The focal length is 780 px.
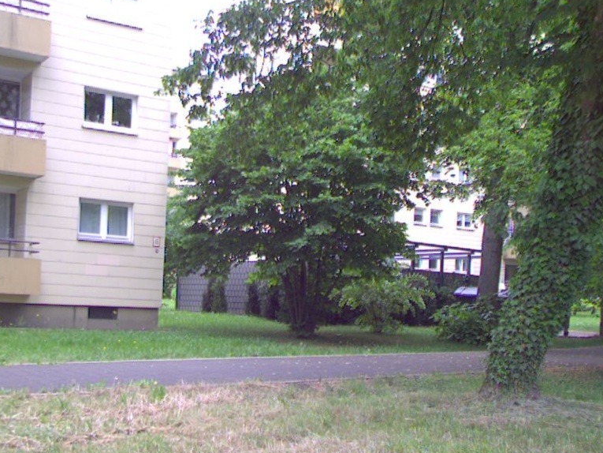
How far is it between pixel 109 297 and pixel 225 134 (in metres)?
9.73

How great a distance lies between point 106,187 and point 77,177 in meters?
0.77

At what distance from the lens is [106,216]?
62.8 ft

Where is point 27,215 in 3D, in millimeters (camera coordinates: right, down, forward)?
(-6414, -263, 17855)

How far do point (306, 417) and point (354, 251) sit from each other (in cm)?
1129

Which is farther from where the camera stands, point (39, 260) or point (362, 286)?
point (362, 286)

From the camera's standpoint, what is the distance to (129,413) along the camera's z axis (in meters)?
7.09

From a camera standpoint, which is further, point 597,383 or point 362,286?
point 362,286

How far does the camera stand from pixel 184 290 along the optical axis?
30.0 meters

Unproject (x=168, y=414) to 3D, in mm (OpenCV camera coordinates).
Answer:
(-1180, 1602, 6754)

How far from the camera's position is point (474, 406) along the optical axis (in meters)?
8.26

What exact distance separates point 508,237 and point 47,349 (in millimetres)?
7514

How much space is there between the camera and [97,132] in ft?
62.3

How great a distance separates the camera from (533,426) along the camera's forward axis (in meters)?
7.28

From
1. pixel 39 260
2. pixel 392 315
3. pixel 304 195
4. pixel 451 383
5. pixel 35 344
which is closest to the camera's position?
pixel 451 383

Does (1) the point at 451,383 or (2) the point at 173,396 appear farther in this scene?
(1) the point at 451,383

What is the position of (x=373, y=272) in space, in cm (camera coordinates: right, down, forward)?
(189, 121, 2136)

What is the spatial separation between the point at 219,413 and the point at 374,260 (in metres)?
11.0

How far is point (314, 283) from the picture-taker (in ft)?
63.5

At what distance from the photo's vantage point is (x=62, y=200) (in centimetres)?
1836

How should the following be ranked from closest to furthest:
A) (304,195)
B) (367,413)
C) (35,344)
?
(367,413) < (35,344) < (304,195)

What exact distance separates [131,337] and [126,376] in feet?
20.1

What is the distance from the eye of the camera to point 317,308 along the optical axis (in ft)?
65.3
